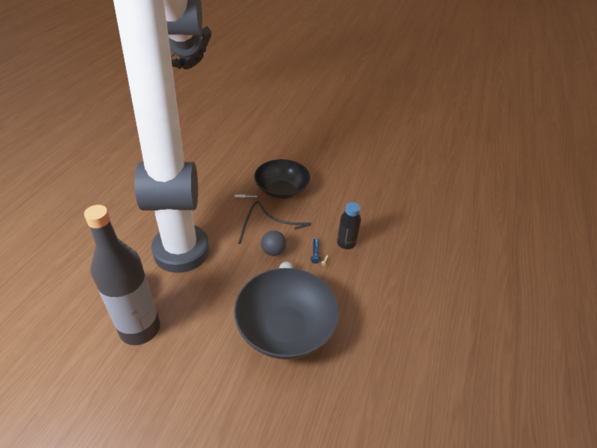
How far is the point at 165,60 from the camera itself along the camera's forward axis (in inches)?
26.71

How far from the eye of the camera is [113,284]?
0.673 metres

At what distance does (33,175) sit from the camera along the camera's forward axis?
1.120 m

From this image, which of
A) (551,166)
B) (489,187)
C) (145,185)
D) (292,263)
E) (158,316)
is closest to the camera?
(145,185)

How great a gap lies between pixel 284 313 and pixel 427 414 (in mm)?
312

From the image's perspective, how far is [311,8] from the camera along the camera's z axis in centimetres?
207.3

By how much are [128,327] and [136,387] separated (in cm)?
10.3

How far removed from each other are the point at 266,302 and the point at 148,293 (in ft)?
0.752

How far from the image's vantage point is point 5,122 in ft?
4.201

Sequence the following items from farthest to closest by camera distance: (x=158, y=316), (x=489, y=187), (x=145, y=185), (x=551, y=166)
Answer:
1. (x=551, y=166)
2. (x=489, y=187)
3. (x=158, y=316)
4. (x=145, y=185)

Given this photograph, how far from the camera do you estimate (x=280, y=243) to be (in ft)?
3.068

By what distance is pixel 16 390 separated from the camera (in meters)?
0.733

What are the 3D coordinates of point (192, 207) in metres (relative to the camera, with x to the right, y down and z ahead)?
(-0.198, -0.031, 0.814)

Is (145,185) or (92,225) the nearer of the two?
(92,225)

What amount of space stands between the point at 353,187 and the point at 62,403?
79.1 centimetres

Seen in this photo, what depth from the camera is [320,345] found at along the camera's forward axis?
2.483 ft

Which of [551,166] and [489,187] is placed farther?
[551,166]

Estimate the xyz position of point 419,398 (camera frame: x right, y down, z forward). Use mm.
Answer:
(211, 303, 758)

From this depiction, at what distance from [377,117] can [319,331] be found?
2.712 ft

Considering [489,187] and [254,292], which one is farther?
[489,187]

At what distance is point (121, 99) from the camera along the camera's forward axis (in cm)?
140.5

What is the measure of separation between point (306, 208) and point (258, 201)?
0.393 ft

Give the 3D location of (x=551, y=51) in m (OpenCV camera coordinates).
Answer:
(1.077, -0.736, 1.859)
